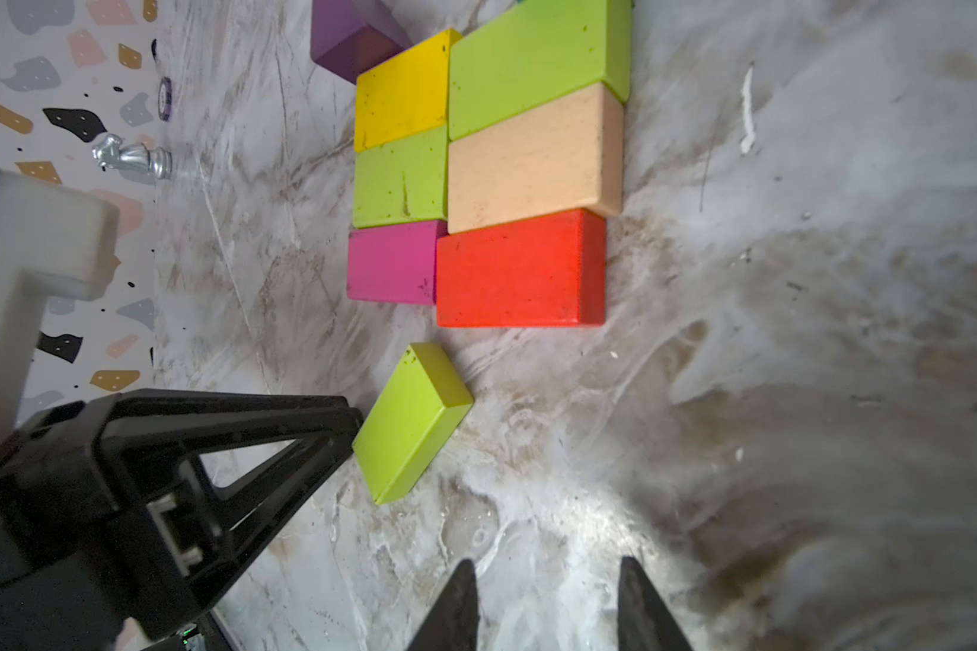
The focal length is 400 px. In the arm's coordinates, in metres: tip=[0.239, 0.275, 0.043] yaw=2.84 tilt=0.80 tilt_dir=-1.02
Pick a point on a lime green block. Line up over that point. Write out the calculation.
Lime green block: at (558, 45)
Spot straight below the gripper: (608, 540)
Gap right in the picture ≈ -0.005 m
Gap up in the picture ≈ 0.128 m
Picture right, in the arm's axes = (cos(yaw), sin(yaw)) = (cos(2.84), sin(2.84)) = (-0.955, 0.297)
Picture up, in the arm's axes = (-sin(yaw), cos(yaw)) = (-0.297, -0.955)
Move = gap right × picture right + gap up × picture up = -0.005 × (-0.955, 0.297) + 0.128 × (-0.297, -0.955) = (-0.033, -0.124) m
Goal = tip + move = (0.239, 0.275) + (-0.033, -0.124) = (0.206, 0.151) m
Distance to move = √((-0.033)² + (-0.124)²) = 0.128 m
Lined up before the move (within 0.02 m)? 0.128 ≥ 0.02, so no
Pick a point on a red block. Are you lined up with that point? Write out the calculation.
Red block: at (518, 273)
Spot straight below the gripper: (608, 540)
Gap right in the picture ≈ -0.021 m
Gap up in the picture ≈ 0.073 m
Picture right, in the arm's axes = (cos(yaw), sin(yaw)) = (cos(2.84), sin(2.84)) = (-0.955, 0.297)
Picture up, in the arm's axes = (-sin(yaw), cos(yaw)) = (-0.297, -0.955)
Move = gap right × picture right + gap up × picture up = -0.021 × (-0.955, 0.297) + 0.073 × (-0.297, -0.955) = (-0.002, -0.076) m
Goal = tip + move = (0.239, 0.275) + (-0.002, -0.076) = (0.237, 0.199) m
Distance to move = √((-0.002)² + (-0.076)²) = 0.076 m
Lined up (within 0.02 m)? 0.076 ≥ 0.02, so no
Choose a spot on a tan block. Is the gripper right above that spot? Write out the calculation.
Tan block: at (542, 164)
Spot straight below the gripper: (608, 540)
Gap right in the picture ≈ -0.012 m
Gap up in the picture ≈ 0.101 m
Picture right, in the arm's axes = (cos(yaw), sin(yaw)) = (cos(2.84), sin(2.84)) = (-0.955, 0.297)
Picture up, in the arm's axes = (-sin(yaw), cos(yaw)) = (-0.297, -0.955)
Move = gap right × picture right + gap up × picture up = -0.012 × (-0.955, 0.297) + 0.101 × (-0.297, -0.955) = (-0.019, -0.100) m
Goal = tip + move = (0.239, 0.275) + (-0.019, -0.100) = (0.220, 0.175) m
Distance to move = √((-0.019)² + (-0.100)²) = 0.102 m
Lined up (within 0.02 m)? 0.102 ≥ 0.02, so no
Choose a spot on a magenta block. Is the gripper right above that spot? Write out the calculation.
Magenta block: at (392, 255)
Spot straight below the gripper: (608, 540)
Gap right in the picture ≈ -0.085 m
Gap up in the picture ≈ 0.087 m
Picture right, in the arm's axes = (cos(yaw), sin(yaw)) = (cos(2.84), sin(2.84)) = (-0.955, 0.297)
Picture up, in the arm's axes = (-sin(yaw), cos(yaw)) = (-0.297, -0.955)
Move = gap right × picture right + gap up × picture up = -0.085 × (-0.955, 0.297) + 0.087 × (-0.297, -0.955) = (0.055, -0.108) m
Goal = tip + move = (0.239, 0.275) + (0.055, -0.108) = (0.294, 0.167) m
Distance to move = √(0.055² + (-0.108)²) = 0.121 m
Lined up (within 0.02 m)? 0.121 ≥ 0.02, so no
